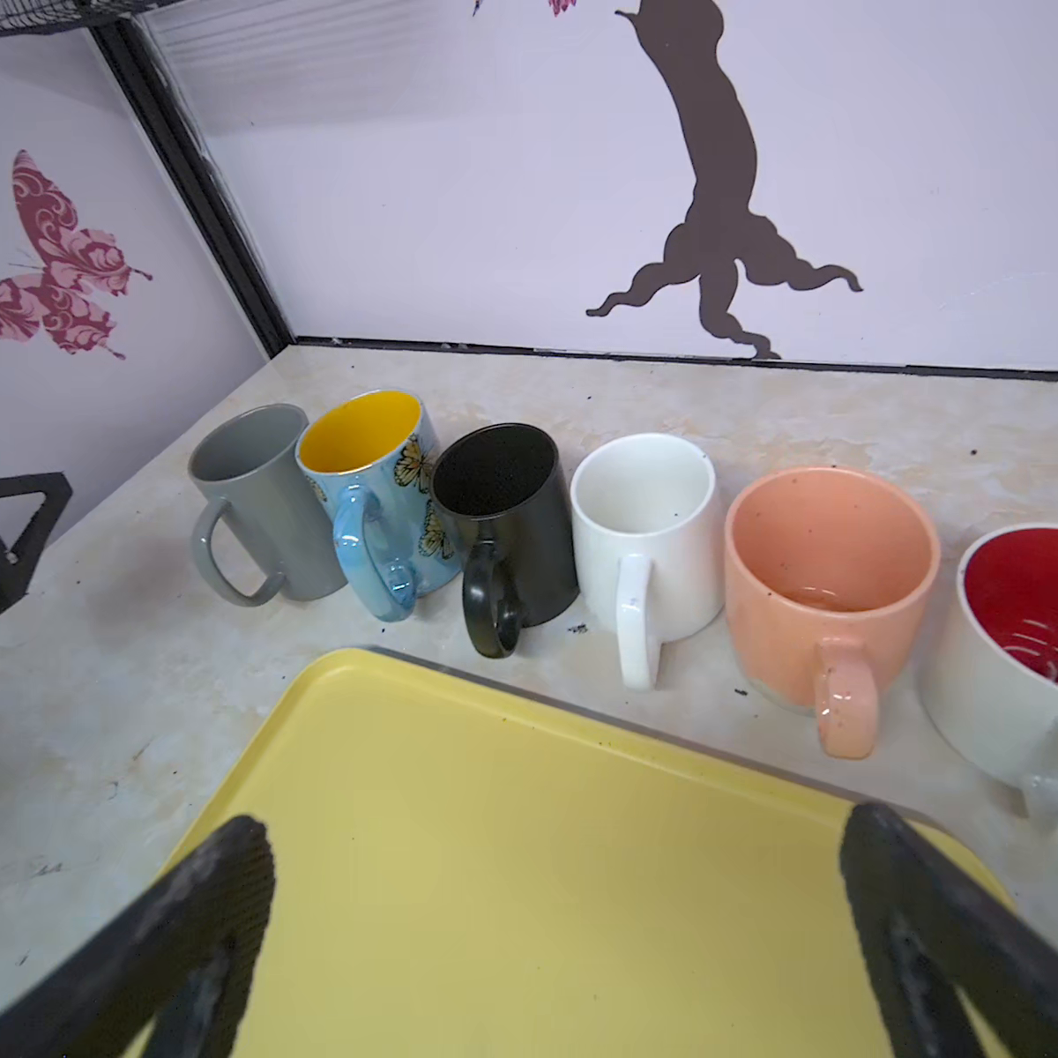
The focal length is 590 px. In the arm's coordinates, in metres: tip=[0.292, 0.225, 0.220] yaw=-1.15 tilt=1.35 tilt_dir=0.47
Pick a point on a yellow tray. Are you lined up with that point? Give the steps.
Yellow tray: at (511, 825)
Spot straight below the gripper: below the picture
Error right in the picture: about -0.063 m
Error up in the picture: about 0.092 m
Picture right, in the arm's axes = (cos(yaw), sin(yaw)) = (cos(-1.15), sin(-1.15)) = (0.408, -0.913)
Picture up, in the arm's axes = (-sin(yaw), cos(yaw)) = (0.913, 0.408)
Move = error right * picture right + error up * picture up = -0.063 * (0.408, -0.913) + 0.092 * (0.913, 0.408) = (0.058, 0.095) m
Goal = tip + move = (0.292, 0.225) + (0.058, 0.095) = (0.350, 0.320) m
Distance to move = sqrt(0.058^2 + 0.095^2) = 0.111 m
Lined up (within 0.02 m)? 0.111 >= 0.02, so no
